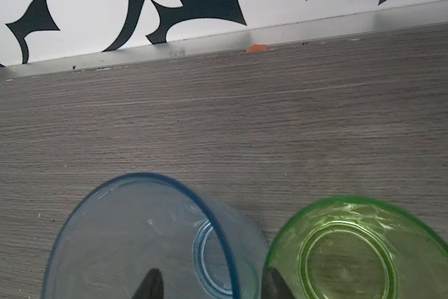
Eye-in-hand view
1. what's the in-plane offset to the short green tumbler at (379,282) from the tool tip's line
Right 113mm, down 91mm.
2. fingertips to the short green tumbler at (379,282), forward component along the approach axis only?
61mm.
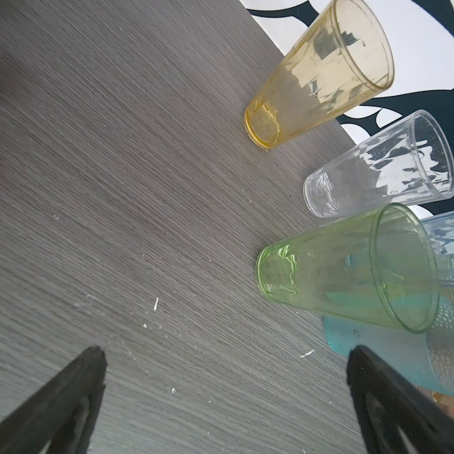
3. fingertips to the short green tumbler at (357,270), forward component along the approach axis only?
79mm.
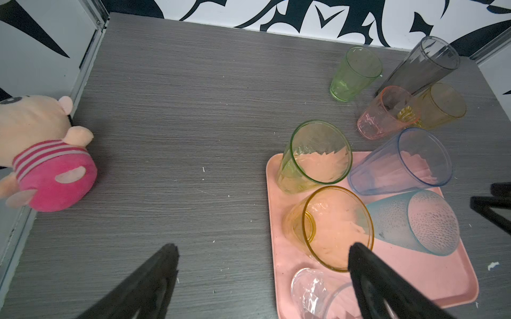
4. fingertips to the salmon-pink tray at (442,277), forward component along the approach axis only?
132mm.
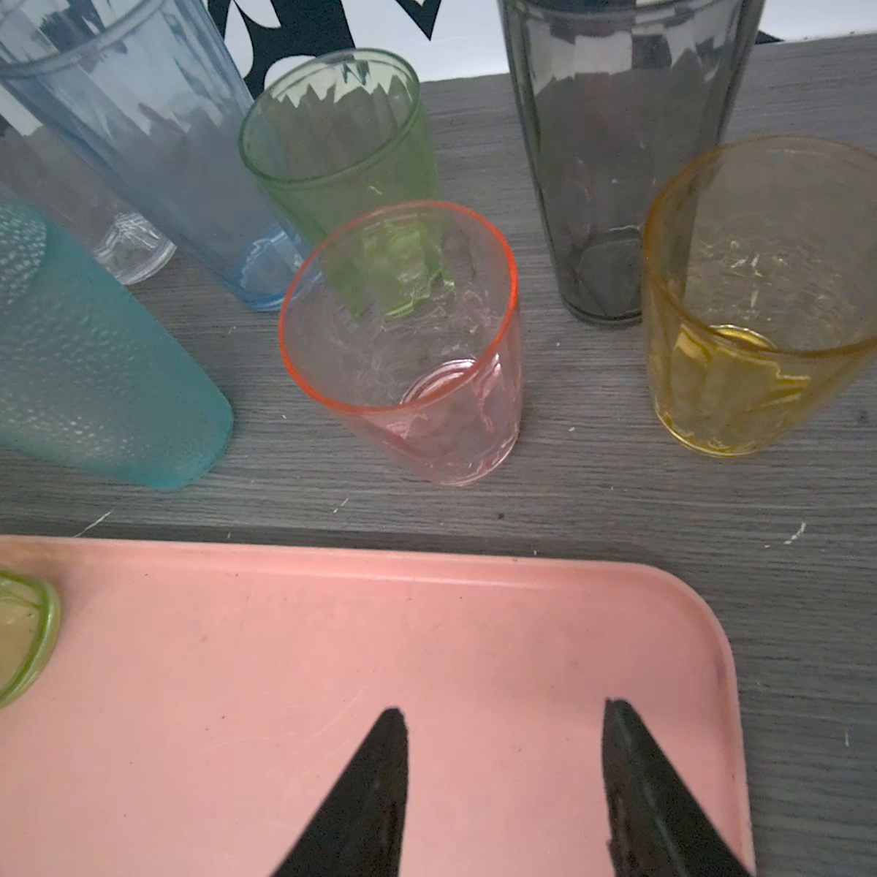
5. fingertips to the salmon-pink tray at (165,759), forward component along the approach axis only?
66mm.
